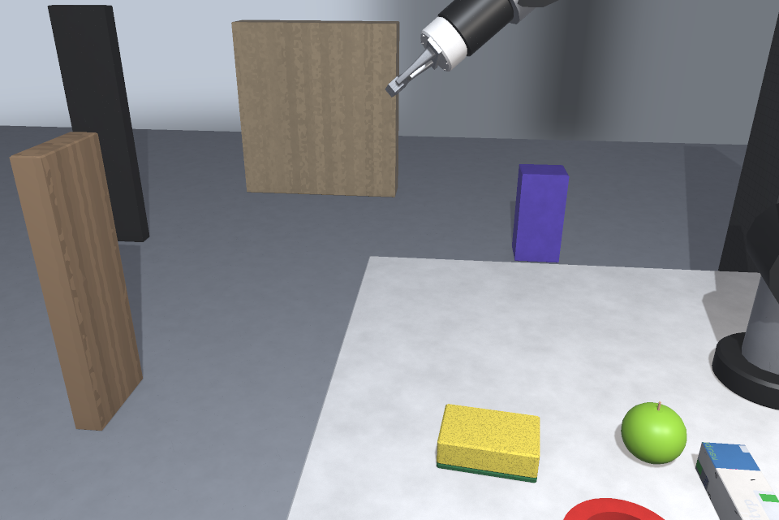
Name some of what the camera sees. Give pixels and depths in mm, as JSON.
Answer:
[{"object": "sponge", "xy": [489, 443], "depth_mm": 673}]

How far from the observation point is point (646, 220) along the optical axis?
340.5 centimetres

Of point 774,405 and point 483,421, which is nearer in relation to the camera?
point 483,421

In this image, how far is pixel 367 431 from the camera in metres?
0.745

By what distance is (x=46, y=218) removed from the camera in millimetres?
1555

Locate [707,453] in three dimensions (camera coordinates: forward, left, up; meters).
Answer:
(0.660, -0.330, -0.201)

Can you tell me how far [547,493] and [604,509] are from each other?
0.216 ft

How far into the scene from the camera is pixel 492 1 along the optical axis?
0.780m

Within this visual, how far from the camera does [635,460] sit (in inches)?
27.67

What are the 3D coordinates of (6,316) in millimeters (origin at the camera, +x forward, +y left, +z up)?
(2428, 1461, -215)

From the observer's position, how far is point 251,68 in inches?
138.72

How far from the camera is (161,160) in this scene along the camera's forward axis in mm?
4478

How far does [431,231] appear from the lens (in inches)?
127.70

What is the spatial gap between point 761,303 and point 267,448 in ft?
4.386

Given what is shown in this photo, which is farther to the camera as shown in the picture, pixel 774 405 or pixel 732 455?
pixel 774 405

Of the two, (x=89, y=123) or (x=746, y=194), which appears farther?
(x=89, y=123)

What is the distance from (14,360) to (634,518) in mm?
2162

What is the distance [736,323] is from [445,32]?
2.074ft
